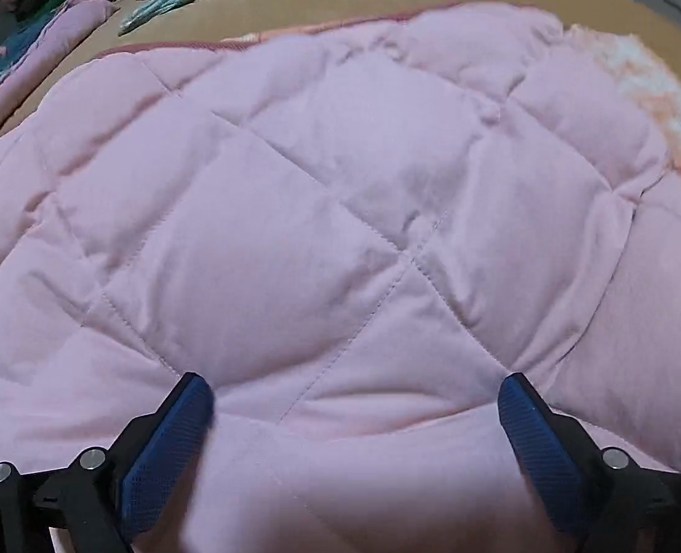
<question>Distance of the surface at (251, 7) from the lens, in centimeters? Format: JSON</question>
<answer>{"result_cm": 47.0}</answer>
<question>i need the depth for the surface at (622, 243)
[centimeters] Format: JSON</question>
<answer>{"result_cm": 11.3}</answer>
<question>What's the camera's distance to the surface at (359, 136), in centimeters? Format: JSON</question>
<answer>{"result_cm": 12.2}</answer>
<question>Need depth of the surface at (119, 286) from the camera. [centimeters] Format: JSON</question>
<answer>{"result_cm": 11.0}</answer>
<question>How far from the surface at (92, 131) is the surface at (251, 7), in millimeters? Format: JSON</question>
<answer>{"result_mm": 485}</answer>
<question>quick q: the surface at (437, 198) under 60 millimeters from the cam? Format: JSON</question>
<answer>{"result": false}</answer>
